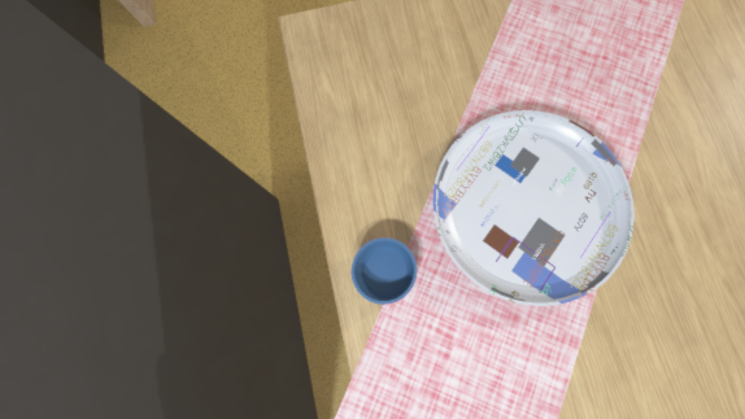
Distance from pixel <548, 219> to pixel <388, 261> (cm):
19.9
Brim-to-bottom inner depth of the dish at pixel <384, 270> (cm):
2.9
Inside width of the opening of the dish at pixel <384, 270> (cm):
6.6
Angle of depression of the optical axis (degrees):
77
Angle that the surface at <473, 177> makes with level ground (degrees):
0
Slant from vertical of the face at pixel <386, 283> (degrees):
90
